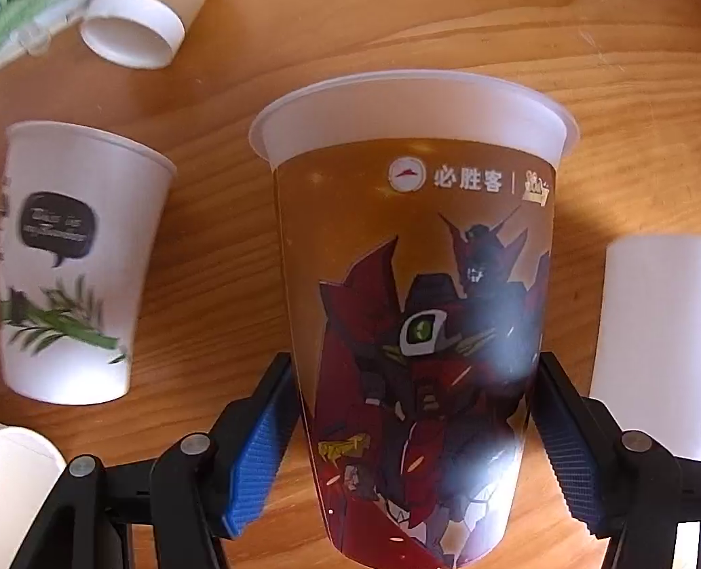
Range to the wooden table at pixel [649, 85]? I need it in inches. ~6.7 in
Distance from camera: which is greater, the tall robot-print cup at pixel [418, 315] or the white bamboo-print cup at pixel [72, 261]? the white bamboo-print cup
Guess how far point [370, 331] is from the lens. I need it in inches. ~3.1 in
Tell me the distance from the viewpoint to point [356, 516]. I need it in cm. ~8.9 cm
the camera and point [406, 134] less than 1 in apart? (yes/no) no
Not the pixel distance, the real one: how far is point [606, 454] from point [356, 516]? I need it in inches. ~2.3 in
